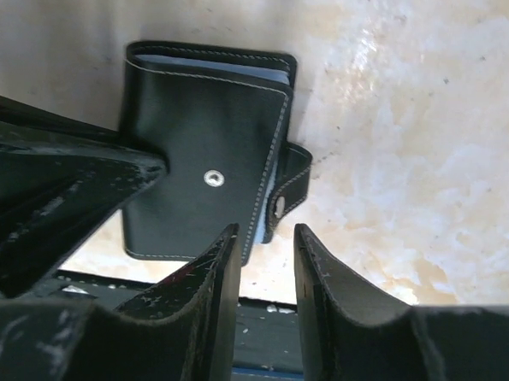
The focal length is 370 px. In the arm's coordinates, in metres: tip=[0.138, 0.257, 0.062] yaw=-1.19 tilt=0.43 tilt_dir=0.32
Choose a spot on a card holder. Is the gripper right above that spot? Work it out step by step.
Card holder: at (208, 94)
Going straight down, the gripper lands at: (266, 190)
Offset right in the picture: about -0.024 m
Offset up in the picture: about 0.048 m
Picture right, in the arm's axes = (cos(yaw), sin(yaw)) = (cos(-1.19), sin(-1.19)) = (0.372, -0.928)
Picture up, in the arm's axes = (-sin(yaw), cos(yaw)) = (0.928, 0.372)
Move = offset right * picture right + offset up * picture up = -0.024 * (0.372, -0.928) + 0.048 * (0.928, 0.372) = (0.036, 0.040) m
Goal = tip + move = (0.138, 0.257) + (0.036, 0.040) = (0.174, 0.297) m
Length of the move = sqrt(0.036^2 + 0.040^2) = 0.054 m
Lined up (within 0.02 m)? 0.054 >= 0.02, so no
